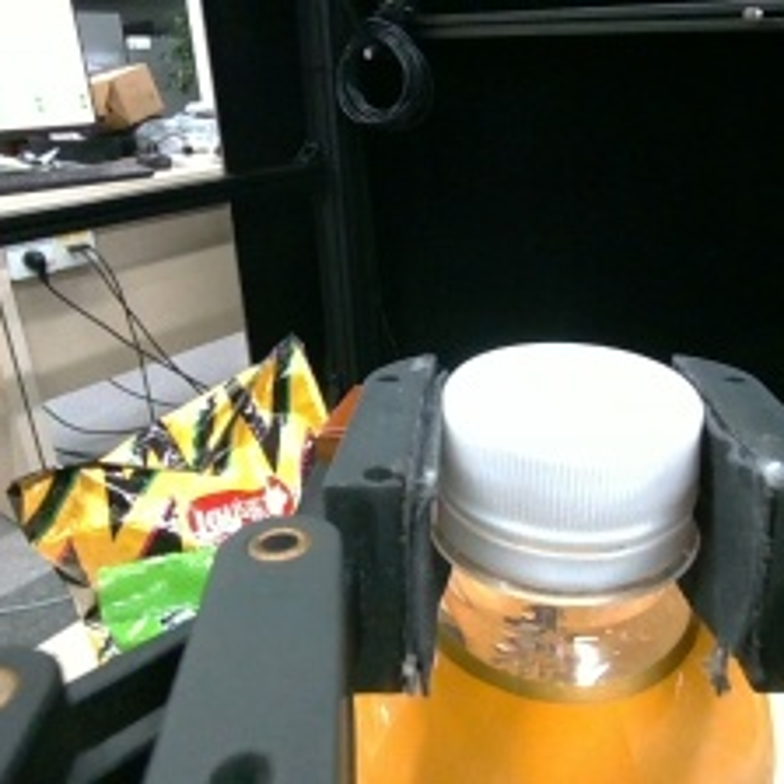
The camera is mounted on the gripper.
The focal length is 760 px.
[request] Set the gripper width for the brown box at (124, 92): how wide is it? Report lengths in cm. No need to be exact.
[reply] 16
[request] In this picture, how far from the camera is the white ribbed cap? Report lengths in cm. No need to be exact.
[reply] 7
